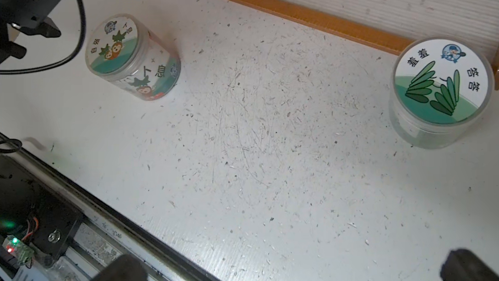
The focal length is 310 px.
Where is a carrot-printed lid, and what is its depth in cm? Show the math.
Position in the image: (127, 53)
Opposite edges: (86, 58), (138, 32)
Apparent size = √((138 - 86)² + (58 - 32)²) = 58 px
Actual size ≈ 7.8 cm
Distance = focal length × actual size / apparent size = 310 × 7.8 / 58 = 41.7 cm
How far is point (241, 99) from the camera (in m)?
0.418
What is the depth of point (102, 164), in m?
0.441
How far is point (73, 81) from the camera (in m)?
0.510
